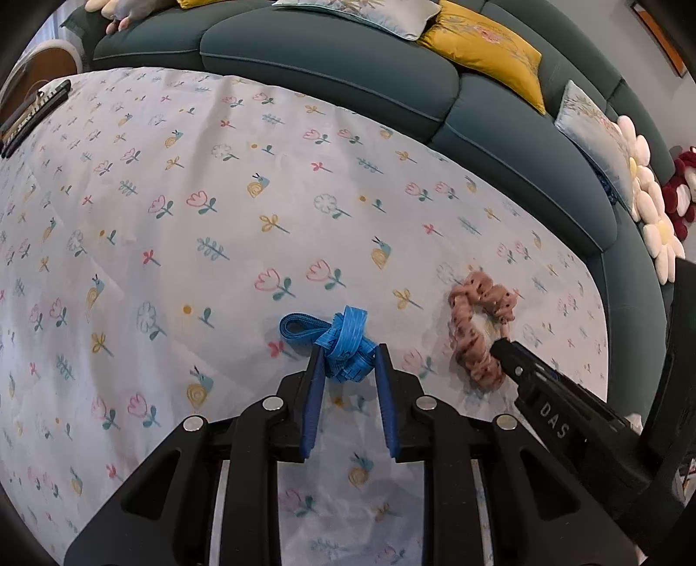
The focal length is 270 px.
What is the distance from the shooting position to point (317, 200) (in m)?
0.179

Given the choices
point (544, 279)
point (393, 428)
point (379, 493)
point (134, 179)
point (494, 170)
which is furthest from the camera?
point (494, 170)

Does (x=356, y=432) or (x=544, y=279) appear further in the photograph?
(x=544, y=279)

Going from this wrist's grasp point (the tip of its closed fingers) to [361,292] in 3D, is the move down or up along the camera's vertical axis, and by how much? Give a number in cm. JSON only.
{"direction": "up", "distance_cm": 2.9}

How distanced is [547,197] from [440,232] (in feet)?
2.041

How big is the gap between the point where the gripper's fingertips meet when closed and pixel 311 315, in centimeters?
3.3

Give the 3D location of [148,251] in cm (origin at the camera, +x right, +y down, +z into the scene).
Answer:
(-12.5, -1.9, 13.3)

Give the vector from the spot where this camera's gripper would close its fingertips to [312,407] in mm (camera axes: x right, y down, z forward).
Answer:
(-12, 7, -48)

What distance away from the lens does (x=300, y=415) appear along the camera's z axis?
0.072m

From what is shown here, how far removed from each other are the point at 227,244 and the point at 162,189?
0.241 ft

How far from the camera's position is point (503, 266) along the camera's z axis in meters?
0.205

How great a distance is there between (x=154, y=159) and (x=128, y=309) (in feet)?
0.401

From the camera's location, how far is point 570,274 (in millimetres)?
240

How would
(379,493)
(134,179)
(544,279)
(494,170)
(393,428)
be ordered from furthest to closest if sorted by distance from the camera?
1. (494,170)
2. (544,279)
3. (134,179)
4. (379,493)
5. (393,428)

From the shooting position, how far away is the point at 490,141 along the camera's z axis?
511 millimetres

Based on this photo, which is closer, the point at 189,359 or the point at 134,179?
the point at 189,359

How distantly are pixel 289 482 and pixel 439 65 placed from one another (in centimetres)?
81.0

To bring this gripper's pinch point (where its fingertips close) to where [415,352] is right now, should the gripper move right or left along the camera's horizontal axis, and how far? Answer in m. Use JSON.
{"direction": "right", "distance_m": 0.041}

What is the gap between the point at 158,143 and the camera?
0.528ft

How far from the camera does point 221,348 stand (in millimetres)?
129

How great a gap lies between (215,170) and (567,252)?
388 millimetres

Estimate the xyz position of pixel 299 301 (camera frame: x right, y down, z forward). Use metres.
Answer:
(-0.028, 0.010, 0.150)

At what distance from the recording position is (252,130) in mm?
189

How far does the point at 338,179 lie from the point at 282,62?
55.1 centimetres

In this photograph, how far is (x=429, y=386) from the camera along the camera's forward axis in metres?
0.151

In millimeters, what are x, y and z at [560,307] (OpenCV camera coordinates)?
(219, 25, 213)

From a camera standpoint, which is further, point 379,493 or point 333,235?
point 333,235
